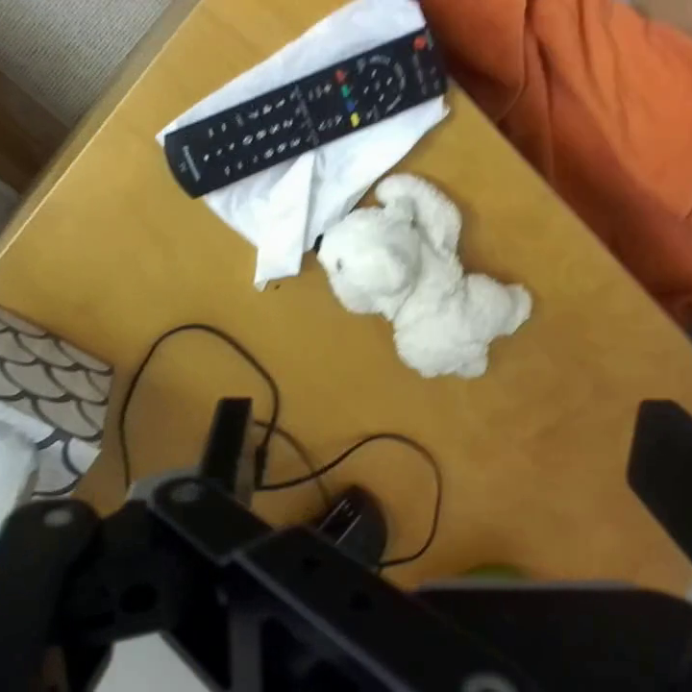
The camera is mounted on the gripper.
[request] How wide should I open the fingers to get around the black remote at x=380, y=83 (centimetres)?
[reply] 4.7 centimetres.
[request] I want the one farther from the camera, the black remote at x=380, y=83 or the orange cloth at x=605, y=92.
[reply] The orange cloth.
